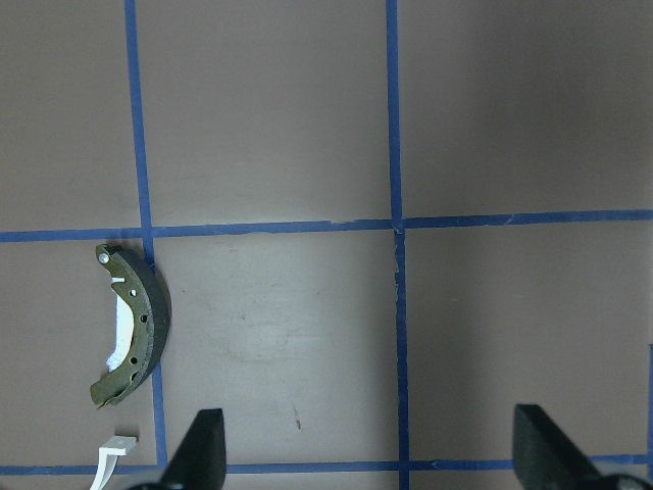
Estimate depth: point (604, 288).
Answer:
roughly 0.45 meters
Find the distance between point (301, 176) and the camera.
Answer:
roughly 0.45 meters
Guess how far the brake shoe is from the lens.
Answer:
roughly 0.45 meters
